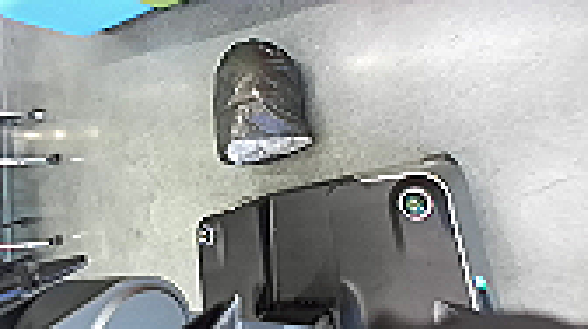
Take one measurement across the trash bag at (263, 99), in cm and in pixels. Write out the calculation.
Actual span ≈ 24.2 cm
Edge pixels: (215, 107), (301, 94)
Span in pixels = √((301 − 215)² + (107 − 94)²) = 87 px
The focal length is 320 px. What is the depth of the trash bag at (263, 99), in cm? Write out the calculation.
Depth = focal length × actual span / span in pixels = 320 × 24.2 / 87 = 89.0 cm
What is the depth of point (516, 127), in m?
0.699
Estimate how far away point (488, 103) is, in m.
0.727
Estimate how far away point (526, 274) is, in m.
0.688
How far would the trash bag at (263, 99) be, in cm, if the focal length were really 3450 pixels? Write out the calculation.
Depth = focal length × actual span / span in pixels = 3450 × 24.2 / 87 = 959.7 cm
